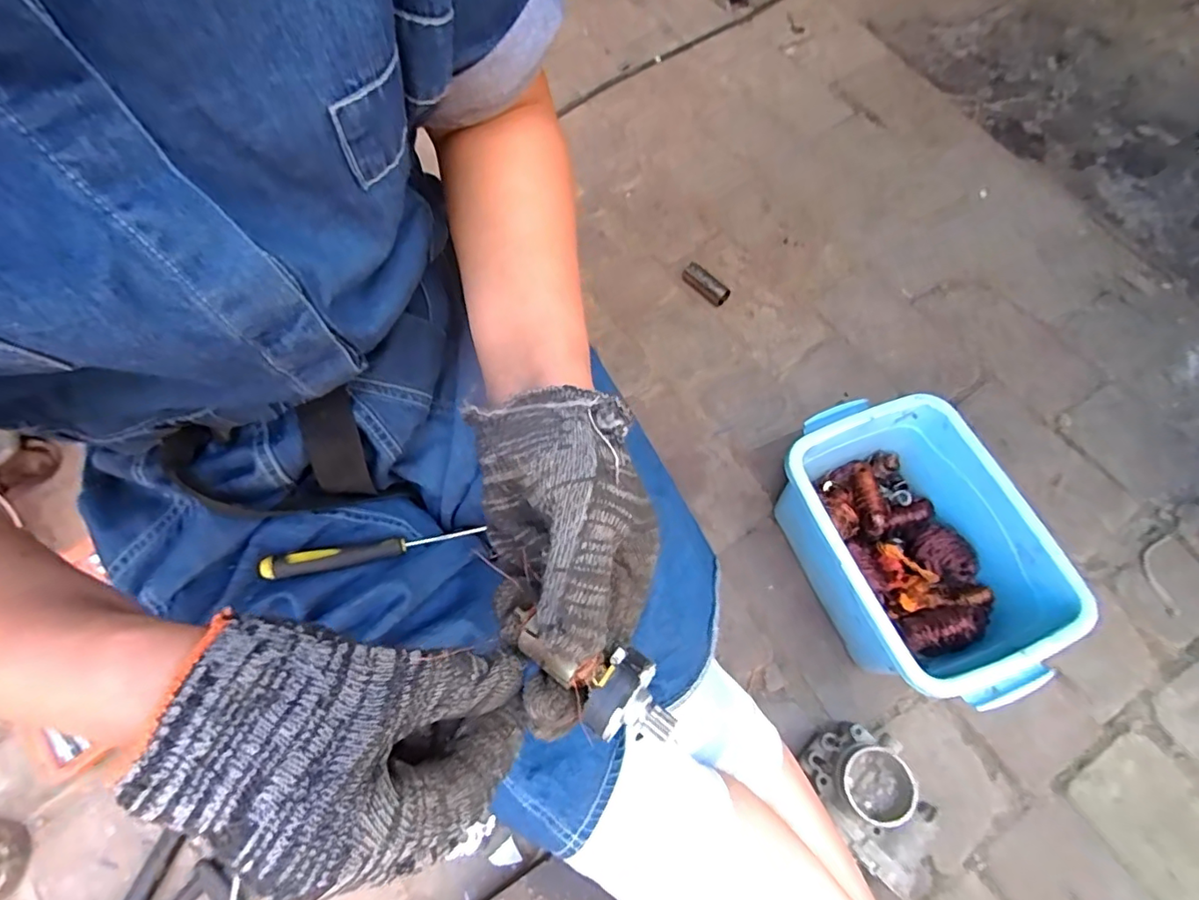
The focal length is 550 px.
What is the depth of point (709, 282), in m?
0.824
